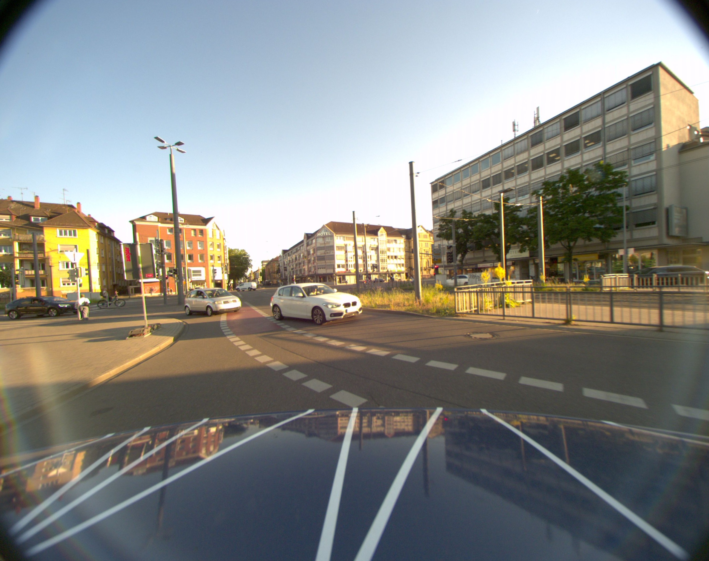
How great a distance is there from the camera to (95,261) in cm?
5296

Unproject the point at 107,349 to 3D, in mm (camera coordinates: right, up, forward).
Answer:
(-7137, -1901, 7160)

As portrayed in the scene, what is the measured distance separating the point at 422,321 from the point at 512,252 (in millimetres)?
32397

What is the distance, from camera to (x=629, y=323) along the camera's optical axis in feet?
20.6

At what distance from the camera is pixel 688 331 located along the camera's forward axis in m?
5.37

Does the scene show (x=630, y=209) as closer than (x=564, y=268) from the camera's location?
Yes

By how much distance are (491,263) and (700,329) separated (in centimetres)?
3379

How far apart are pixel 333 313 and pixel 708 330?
28.7ft

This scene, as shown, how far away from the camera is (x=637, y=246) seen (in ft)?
79.9

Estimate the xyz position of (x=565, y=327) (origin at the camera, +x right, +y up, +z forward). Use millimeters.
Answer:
(5190, -1098, 6171)

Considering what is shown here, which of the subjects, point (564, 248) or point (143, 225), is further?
point (143, 225)

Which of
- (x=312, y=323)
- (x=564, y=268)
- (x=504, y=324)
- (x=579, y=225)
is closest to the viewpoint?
(x=504, y=324)

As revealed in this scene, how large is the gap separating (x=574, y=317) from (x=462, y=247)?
32.1 meters

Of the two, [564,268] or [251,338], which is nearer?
[251,338]

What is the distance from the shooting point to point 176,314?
53.7 feet

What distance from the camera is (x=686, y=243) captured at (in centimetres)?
2445

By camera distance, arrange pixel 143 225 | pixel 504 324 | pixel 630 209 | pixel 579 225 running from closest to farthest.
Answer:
pixel 504 324
pixel 579 225
pixel 630 209
pixel 143 225

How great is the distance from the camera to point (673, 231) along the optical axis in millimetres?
25020

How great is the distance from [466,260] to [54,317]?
47555mm

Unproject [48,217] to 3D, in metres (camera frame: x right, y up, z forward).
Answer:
(-62.79, 13.49, 50.86)

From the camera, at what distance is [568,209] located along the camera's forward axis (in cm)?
2289

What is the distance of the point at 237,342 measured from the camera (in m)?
7.50

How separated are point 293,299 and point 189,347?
11.7ft
